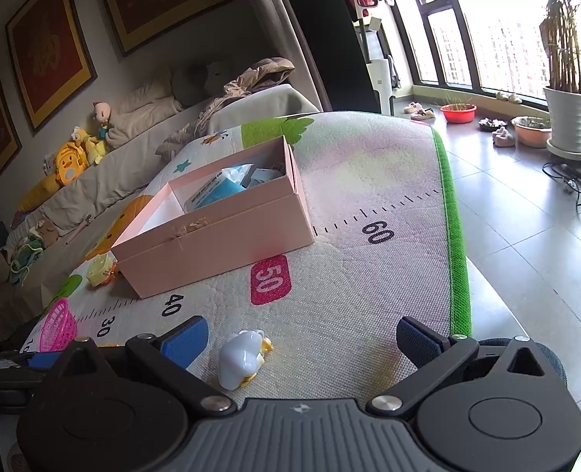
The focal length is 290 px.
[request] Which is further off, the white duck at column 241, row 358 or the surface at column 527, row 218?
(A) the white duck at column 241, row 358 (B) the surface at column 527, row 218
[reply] B
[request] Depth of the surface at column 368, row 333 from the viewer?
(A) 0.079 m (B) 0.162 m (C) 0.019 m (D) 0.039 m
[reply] B
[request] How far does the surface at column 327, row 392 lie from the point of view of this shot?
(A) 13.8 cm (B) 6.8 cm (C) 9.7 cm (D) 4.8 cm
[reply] A
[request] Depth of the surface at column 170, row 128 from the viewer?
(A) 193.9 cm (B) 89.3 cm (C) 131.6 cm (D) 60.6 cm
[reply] C
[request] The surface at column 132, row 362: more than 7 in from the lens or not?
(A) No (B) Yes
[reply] A
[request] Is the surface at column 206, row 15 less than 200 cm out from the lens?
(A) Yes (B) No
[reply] A
